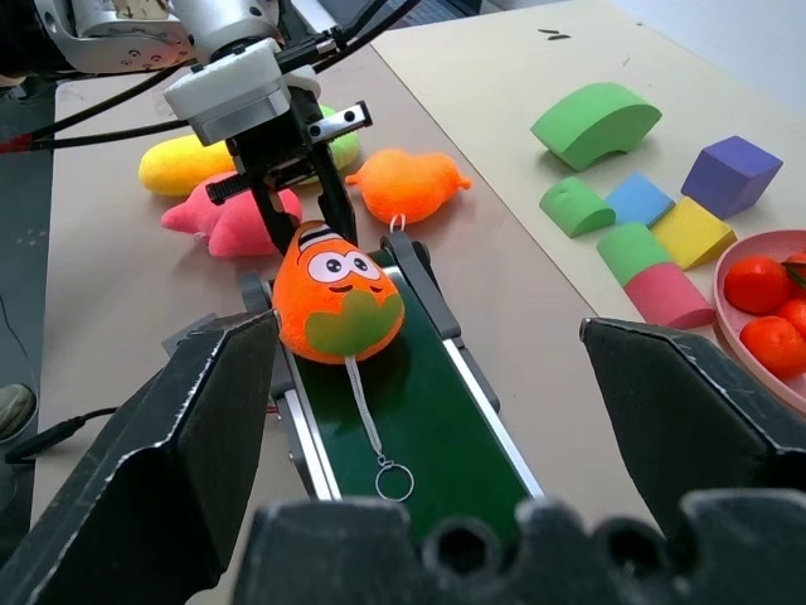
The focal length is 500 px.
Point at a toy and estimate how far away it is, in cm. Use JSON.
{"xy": [732, 173], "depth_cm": 41.8}
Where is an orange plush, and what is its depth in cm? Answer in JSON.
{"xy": [340, 308], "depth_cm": 21.8}
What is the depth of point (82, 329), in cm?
35.9
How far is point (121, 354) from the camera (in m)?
0.345
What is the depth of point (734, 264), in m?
0.370
